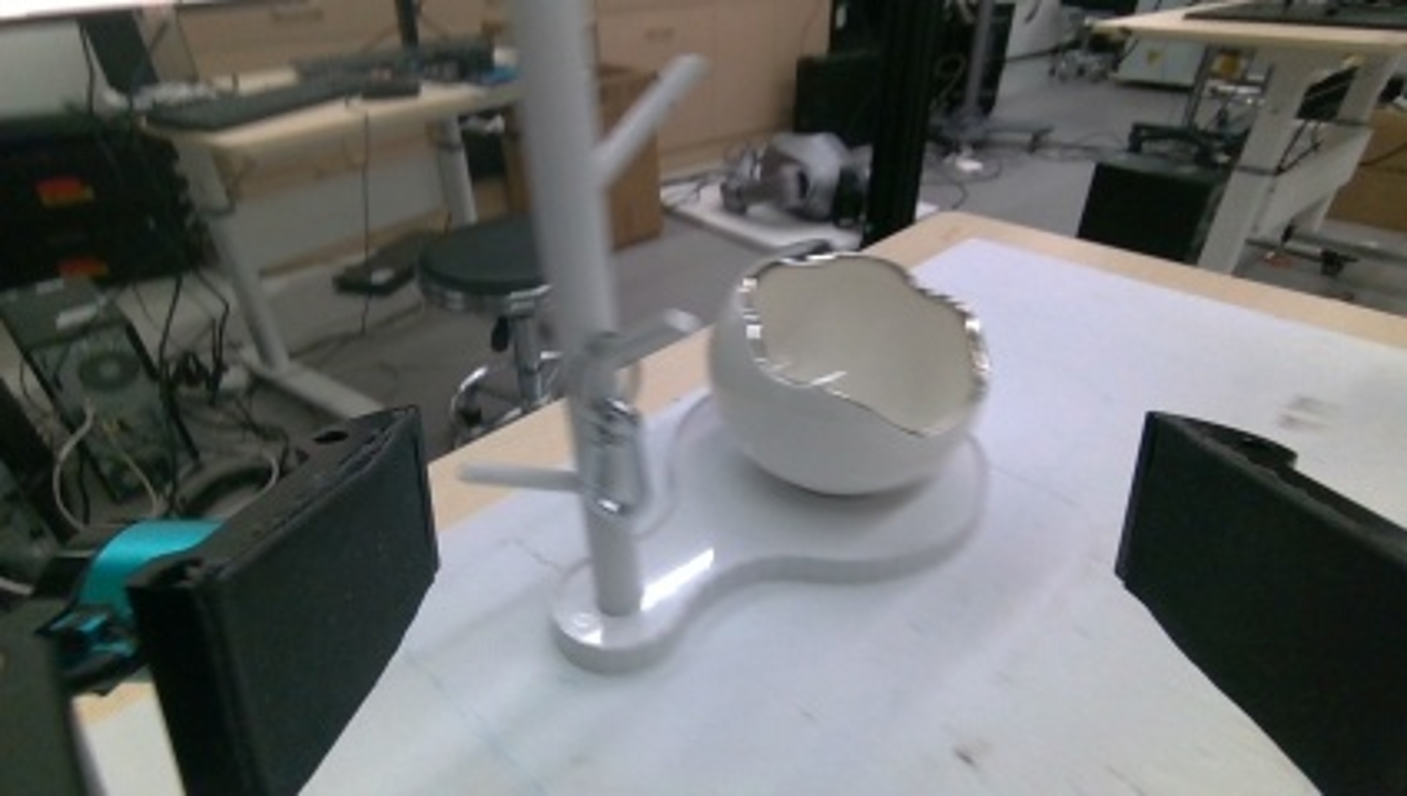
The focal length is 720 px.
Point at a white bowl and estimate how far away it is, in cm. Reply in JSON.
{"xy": [847, 353], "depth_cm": 39.6}
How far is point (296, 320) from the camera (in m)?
1.935
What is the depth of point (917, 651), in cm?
30.0
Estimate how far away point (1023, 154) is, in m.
3.142
